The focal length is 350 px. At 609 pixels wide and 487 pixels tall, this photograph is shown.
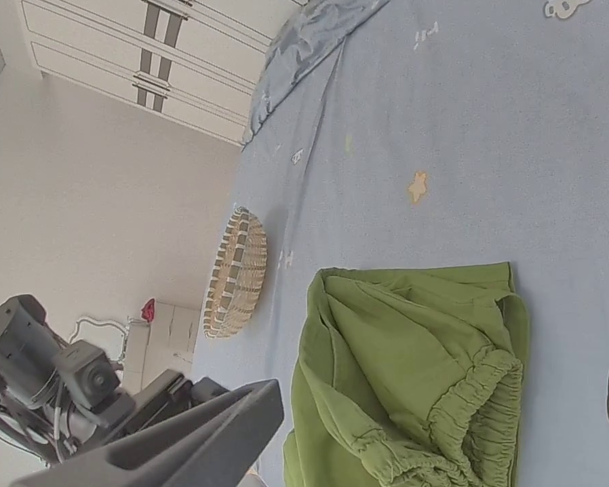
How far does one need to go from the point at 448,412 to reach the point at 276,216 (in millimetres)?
614

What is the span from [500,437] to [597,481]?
0.07 m

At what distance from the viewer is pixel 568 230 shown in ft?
0.60

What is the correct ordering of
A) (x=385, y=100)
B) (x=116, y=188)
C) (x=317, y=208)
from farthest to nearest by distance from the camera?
(x=116, y=188), (x=317, y=208), (x=385, y=100)

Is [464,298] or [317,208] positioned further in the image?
[317,208]

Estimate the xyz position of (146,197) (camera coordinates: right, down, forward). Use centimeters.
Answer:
(-132.2, -35.5, 296.4)

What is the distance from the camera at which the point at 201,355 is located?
121.9 cm

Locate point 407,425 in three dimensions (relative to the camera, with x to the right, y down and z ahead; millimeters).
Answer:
(59, 119, 208)

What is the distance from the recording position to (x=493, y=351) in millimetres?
196

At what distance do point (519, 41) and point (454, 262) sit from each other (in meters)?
0.22

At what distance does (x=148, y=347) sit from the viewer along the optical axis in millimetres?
3327

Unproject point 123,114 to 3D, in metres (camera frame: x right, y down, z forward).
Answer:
(-1.411, -0.912, 2.588)

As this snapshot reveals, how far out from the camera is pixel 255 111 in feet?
4.20

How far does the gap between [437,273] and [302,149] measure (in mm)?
536

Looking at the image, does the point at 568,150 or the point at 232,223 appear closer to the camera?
the point at 568,150

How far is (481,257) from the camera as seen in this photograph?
0.817 feet

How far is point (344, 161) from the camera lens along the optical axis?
531mm

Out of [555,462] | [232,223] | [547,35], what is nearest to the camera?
[555,462]

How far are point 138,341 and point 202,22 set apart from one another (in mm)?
2768

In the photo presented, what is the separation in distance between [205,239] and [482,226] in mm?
3170

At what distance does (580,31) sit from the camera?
19.1 cm

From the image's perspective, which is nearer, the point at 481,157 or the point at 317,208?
the point at 481,157

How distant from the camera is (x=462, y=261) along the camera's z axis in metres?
0.27
